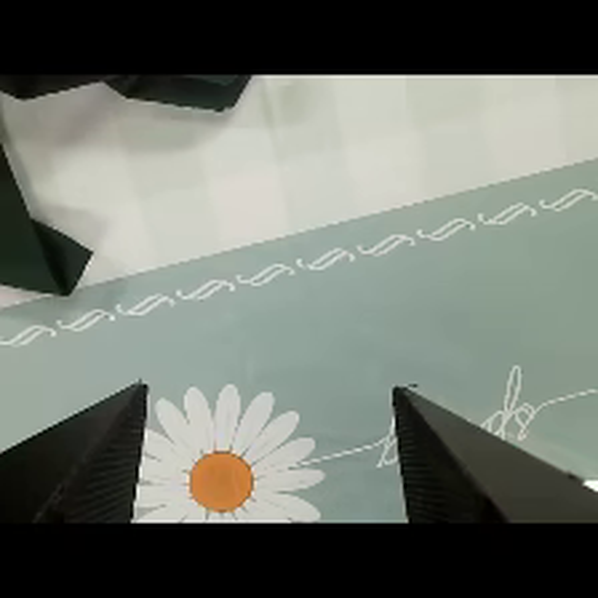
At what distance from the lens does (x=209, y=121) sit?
34.6 cm

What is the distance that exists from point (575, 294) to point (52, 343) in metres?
0.299

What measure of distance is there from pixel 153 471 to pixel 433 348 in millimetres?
178

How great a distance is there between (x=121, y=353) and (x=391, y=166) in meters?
0.183

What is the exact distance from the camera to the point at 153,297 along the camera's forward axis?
359 millimetres

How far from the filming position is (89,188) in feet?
1.144

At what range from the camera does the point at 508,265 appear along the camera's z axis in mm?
364

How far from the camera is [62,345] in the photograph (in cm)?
36.2

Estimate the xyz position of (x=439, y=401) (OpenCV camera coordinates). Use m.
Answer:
(0.093, 0.054, 0.373)

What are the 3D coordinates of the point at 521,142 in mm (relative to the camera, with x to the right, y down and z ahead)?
(134, -92, 353)

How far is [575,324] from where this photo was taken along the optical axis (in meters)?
0.370

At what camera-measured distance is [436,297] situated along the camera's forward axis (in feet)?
1.198

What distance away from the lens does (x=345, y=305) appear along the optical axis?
36.4 cm

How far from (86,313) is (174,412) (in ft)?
0.246

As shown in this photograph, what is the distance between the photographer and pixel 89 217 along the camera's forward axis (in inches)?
13.83

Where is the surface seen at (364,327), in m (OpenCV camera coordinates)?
(0.049, 0.010, 0.366)

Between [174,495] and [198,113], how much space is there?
8.59 inches

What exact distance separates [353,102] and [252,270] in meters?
0.107
